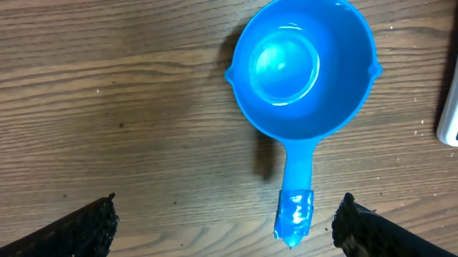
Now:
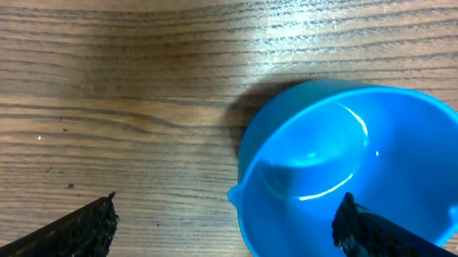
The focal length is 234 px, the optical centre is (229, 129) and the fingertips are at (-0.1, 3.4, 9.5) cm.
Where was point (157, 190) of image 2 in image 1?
[181, 118]
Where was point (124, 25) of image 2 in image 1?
[144, 2]
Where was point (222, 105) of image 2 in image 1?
[216, 45]
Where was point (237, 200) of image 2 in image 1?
[232, 79]
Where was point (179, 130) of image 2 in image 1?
[189, 69]
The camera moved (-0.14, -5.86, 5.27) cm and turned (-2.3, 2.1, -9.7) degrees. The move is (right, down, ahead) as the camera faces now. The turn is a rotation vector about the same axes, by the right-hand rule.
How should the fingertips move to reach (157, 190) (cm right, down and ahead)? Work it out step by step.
In image 1: (181, 118)
Lens distortion: small
Corrected for the turn = (181, 118) rotated by (2.3, -2.1, 9.7) degrees = (175, 100)
Parallax in y = 100 − 190 = -90 px
Pixels from centre = 100 − 129 = -29 px
Depth = (focal length × move down − pixels from centre × move ahead) ÷ parallax = (234 × (-5.86) − (-29) × 5.27) ÷ (-90) = (-1371.24 − (-152.83)) ÷ (-90) = -1218.41 ÷ (-90) = 13.5 cm
Right of the camera = (x − centre x) × depth ÷ focal length = (157 − 229) × 13.5 ÷ 234 = -4.2 cm
Down from the camera = (y − centre y) × depth ÷ focal length = (190 − 129) × 13.5 ÷ 234 = 3.5 cm
From the fingertips = (right, down, depth) − fingertips = (-4.2, 3.5, 13.5) − (-0.1, 3.4, 9.5) = (-4.1, 0.1, 4.0) cm
Would the fingertips close on that exact spot? no
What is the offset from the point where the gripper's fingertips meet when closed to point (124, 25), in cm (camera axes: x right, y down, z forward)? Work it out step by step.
In image 1: (144, 2)
Lens distortion: small
Corrected for the turn = (144, 2) rotated by (2.3, -2.1, 9.7) degrees = (156, -26)
Parallax in y = -26 − 25 = -51 px
Pixels from centre = -26 − 129 = -155 px
Depth = (focal length × move down − pixels from centre × move ahead) ÷ parallax = (234 × (-5.86) − (-155) × 5.27) ÷ (-51) = (-1371.24 − (-816.85)) ÷ (-51) = -554.39 ÷ (-51) = 10.9 cm
Right of the camera = (x − centre x) × depth ÷ focal length = (124 − 229) × 10.9 ÷ 234 = -4.9 cm
Down from the camera = (y − centre y) × depth ÷ focal length = (25 − 129) × 10.9 ÷ 234 = -4.8 cm
From the fingertips = (right, down, depth) − fingertips = (-4.9, -4.8, 10.9) − (-0.1, 3.4, 9.5) = (-4.8, -8.2, 1.4) cm
Would the fingertips close on that exact spot? no
